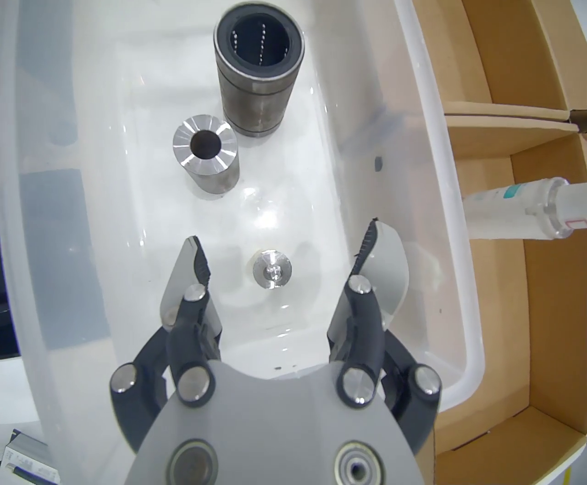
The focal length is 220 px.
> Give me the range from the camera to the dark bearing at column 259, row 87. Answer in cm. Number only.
12.3
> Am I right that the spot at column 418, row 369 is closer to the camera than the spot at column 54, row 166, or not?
Yes.
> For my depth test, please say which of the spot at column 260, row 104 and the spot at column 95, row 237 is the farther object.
spot at column 95, row 237
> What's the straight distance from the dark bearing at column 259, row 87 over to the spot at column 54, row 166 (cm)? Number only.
17.1
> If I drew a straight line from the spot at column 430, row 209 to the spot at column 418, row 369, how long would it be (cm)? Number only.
7.9
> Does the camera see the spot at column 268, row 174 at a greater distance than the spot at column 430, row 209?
Yes.
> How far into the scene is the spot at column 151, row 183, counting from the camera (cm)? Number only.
17.1
